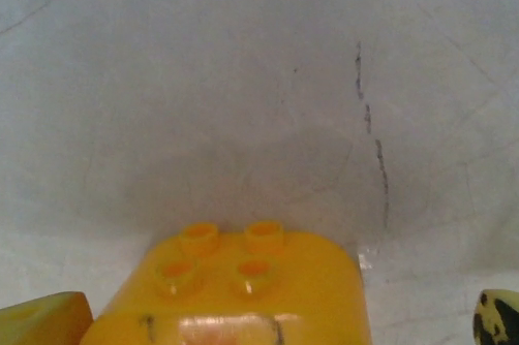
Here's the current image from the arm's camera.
the orange lego at 251,317 fingertip range (cm): 2.2
